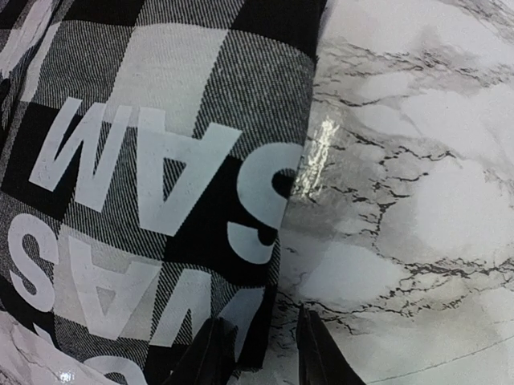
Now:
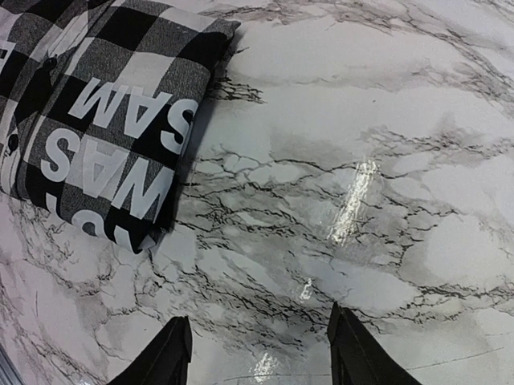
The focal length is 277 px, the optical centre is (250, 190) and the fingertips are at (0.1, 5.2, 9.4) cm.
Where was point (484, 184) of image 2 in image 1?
[486, 120]
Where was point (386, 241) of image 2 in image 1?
[355, 198]
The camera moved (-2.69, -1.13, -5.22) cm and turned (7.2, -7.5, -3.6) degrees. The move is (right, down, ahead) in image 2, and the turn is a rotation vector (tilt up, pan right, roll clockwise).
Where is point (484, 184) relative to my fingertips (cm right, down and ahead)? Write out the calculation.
Same point in image 1: (486, 120)
Lens distortion: too large to triangulate
Estimated depth ≈ 13.5 cm
Right of the camera ≈ 15.2 cm
Down from the camera ≈ -0.4 cm
Offset = (right, down, depth) − fingertips = (15.2, -0.4, 13.5) − (0.1, 5.2, 9.4) = (15.1, -5.6, 4.1) cm
Between the fingers? no
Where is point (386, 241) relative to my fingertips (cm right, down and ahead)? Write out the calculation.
Same point in image 1: (355, 198)
Lens distortion: too large to triangulate
Estimated depth ≈ 14.7 cm
Right of the camera ≈ 8.0 cm
Down from the camera ≈ 3.0 cm
Offset = (right, down, depth) − fingertips = (8.0, 3.0, 14.7) − (0.1, 5.2, 9.4) = (7.9, -2.2, 5.3) cm
Between the fingers? no
